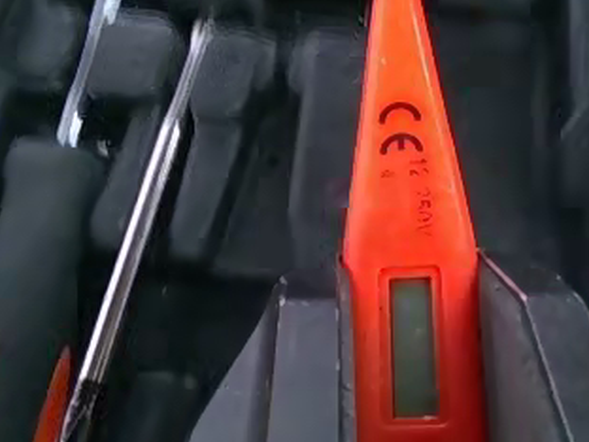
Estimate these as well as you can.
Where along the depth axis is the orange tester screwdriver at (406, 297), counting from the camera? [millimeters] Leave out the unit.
88
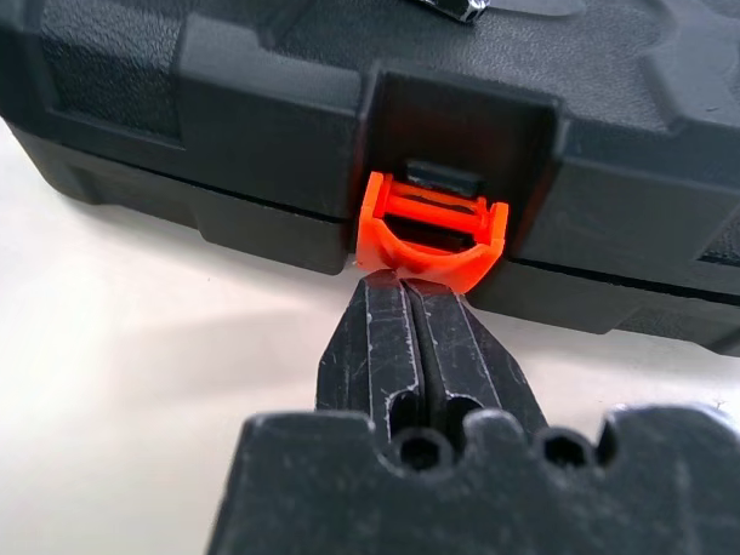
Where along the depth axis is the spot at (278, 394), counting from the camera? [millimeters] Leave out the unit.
115
